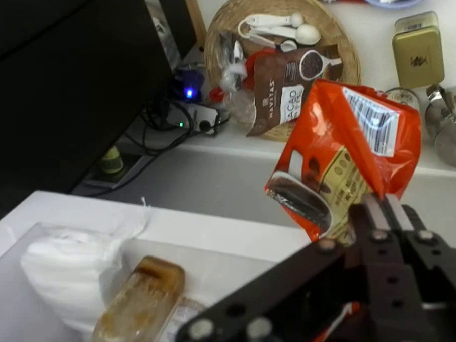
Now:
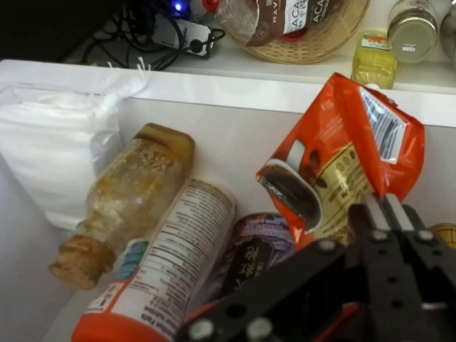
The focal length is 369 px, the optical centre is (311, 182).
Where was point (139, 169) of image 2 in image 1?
[135, 304]
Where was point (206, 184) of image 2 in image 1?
[194, 302]
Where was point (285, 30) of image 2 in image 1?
[281, 121]
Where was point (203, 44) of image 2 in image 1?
[210, 125]
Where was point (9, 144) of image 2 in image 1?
[35, 275]
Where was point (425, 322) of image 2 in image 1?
on the gripper
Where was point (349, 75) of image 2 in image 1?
hidden
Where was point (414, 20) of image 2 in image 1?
hidden
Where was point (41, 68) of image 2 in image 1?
[64, 201]
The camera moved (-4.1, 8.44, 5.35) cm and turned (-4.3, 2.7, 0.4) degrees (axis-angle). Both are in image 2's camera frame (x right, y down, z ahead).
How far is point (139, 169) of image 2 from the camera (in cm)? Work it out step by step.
Same point in image 1: (135, 304)
Lens distortion: small
Without the rotation = (135, 304) rotated by (4.3, -2.7, -0.4) degrees = (118, 278)
Parallax in y = 278 − 169 = 109 px
Pixels from centre = 278 − 182 = 96 px
Depth = (focal length × move down − pixels from centre × move ahead) ÷ parallax = (369 × 8.44 − 96 × 5.35) ÷ 109 = (3114.36 − 513.6) ÷ 109 = 2600.76 ÷ 109 = 23.9 cm
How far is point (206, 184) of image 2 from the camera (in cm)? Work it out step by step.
Same point in image 1: (194, 302)
Lens distortion: small
Without the rotation = (194, 302) rotated by (4.3, -2.7, -0.4) degrees = (178, 275)
Parallax in y = 275 − 184 = 91 px
Pixels from centre = 275 − 182 = 93 px
Depth = (focal length × move down − pixels from centre × move ahead) ÷ parallax = (369 × 8.44 − 93 × 5.35) ÷ 91 = (3114.36 − 497.55) ÷ 91 = 2616.81 ÷ 91 = 28.8 cm
